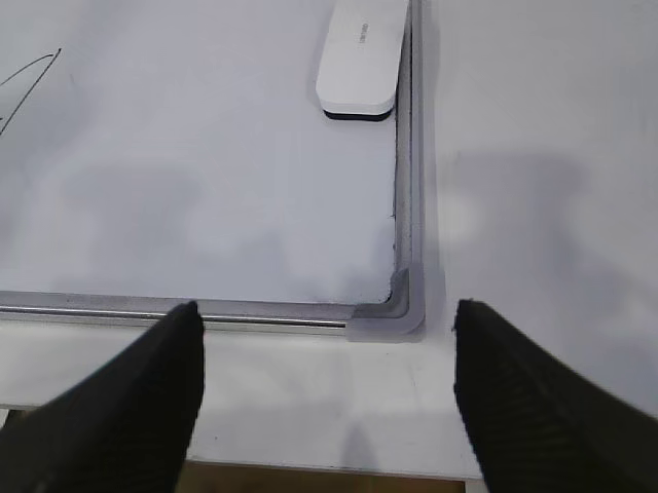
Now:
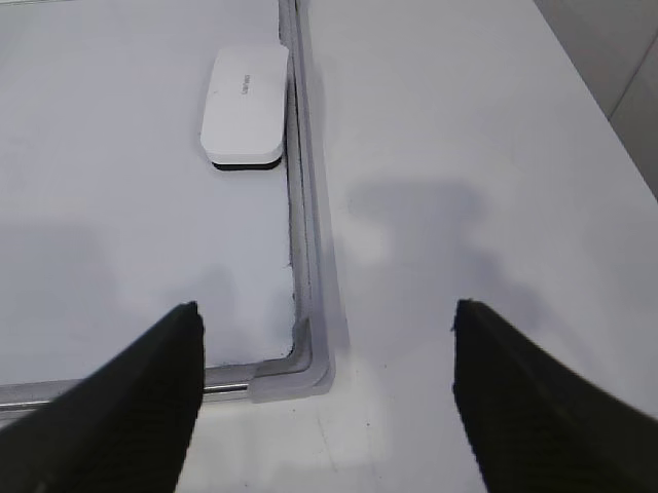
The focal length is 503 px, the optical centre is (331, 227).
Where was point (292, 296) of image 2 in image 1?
[393, 246]
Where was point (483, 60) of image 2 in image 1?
[621, 15]
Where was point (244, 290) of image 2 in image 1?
[346, 236]
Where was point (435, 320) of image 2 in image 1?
[538, 286]
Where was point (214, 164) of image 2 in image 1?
[325, 113]
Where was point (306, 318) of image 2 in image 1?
[406, 269]
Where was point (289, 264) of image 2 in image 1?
[392, 215]
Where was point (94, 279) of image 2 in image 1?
[212, 213]
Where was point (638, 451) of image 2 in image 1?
on the gripper
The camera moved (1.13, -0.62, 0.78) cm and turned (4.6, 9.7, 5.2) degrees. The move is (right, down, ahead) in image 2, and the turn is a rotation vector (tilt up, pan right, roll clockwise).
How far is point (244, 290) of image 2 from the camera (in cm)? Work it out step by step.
Same point in image 1: (346, 236)
Lens distortion: small
Corrected for the turn = (346, 236) rotated by (-4.6, -9.7, -5.2) degrees = (263, 279)
Parallax in x = 263 - 244 = 19 px
Pixels from centre = 263 - 331 = -68 px
Depth = (focal length * move right - pixels from centre * move ahead) / parallax = (503 * 1.13 - (-68) * 0.78) / 19 = (568.39 - (-53.04)) / 19 = 621.43 / 19 = 32.7 cm
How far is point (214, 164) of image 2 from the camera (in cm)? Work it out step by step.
Same point in image 1: (325, 113)
Lens distortion: small
Corrected for the turn = (325, 113) rotated by (-4.6, -9.7, -5.2) degrees = (231, 158)
Parallax in x = 231 - 214 = 17 px
Pixels from centre = 231 - 331 = -100 px
Depth = (focal length * move right - pixels from centre * move ahead) / parallax = (503 * 1.13 - (-100) * 0.78) / 17 = (568.39 - (-78)) / 17 = 646.39 / 17 = 38.0 cm
